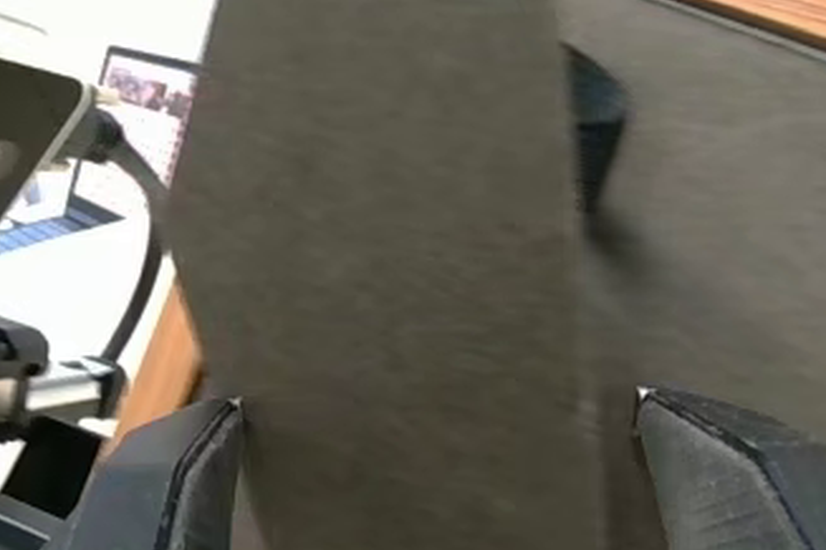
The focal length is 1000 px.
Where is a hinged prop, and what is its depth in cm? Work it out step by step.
Position in the image: (407, 392)
Opposite edges: (247, 401), (582, 372)
Size in the image = sqrt((582 - 247)^2 + (401 - 372)^2) = 336 px
Actual size: about 3.4 cm
Distance = focal length * actual size / size in the image = 1000 * 3.4 / 336 = 10.1 cm
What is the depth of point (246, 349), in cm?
10.4
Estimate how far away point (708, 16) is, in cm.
11.7
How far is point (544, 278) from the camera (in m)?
0.099
